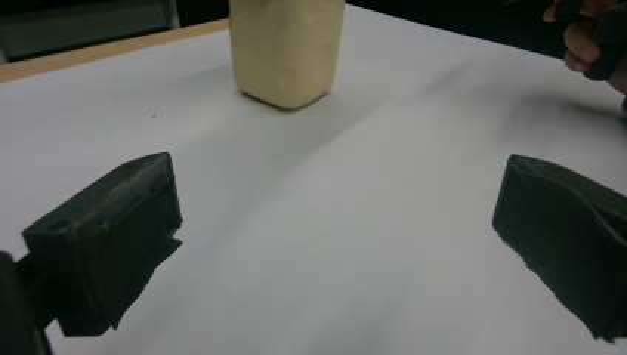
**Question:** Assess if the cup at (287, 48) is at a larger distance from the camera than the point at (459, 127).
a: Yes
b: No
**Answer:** b

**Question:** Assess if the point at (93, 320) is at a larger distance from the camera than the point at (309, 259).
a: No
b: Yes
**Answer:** a

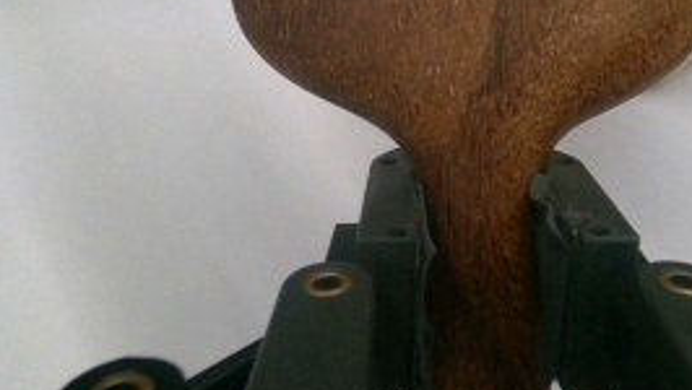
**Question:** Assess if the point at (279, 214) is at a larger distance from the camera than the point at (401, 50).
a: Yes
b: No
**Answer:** a

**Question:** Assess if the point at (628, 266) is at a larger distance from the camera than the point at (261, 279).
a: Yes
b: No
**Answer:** b

